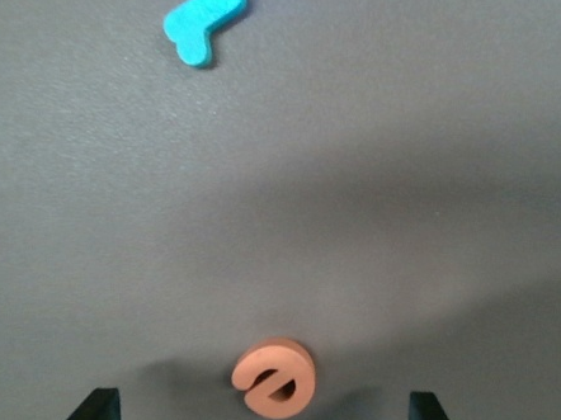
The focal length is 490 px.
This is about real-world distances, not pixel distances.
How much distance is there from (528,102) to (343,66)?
5.8cm

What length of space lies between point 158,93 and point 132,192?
0.107 ft

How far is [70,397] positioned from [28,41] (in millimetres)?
120

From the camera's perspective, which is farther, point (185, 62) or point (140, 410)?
point (140, 410)

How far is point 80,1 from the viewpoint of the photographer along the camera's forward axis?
156 mm

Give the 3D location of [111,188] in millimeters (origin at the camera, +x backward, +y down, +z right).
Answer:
(-162, -7, -55)

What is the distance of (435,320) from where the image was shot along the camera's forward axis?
0.159 m

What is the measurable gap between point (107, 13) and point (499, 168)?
13.1 cm

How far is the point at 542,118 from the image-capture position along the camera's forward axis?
148mm

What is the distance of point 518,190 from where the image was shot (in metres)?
0.152

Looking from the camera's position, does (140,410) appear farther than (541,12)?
Yes

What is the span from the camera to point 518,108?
14.8 cm

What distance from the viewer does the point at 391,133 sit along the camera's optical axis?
15.3 centimetres

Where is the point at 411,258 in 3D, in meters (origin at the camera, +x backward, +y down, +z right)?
(-0.157, 0.016, 0.043)

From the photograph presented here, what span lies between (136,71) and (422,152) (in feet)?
0.305

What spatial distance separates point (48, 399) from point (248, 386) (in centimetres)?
7.3

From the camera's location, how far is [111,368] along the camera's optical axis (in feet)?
0.559

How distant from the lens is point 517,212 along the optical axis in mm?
152

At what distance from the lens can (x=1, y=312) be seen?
0.171 metres

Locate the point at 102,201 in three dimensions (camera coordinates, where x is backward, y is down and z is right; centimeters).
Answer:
(-16.3, -0.3, -5.8)
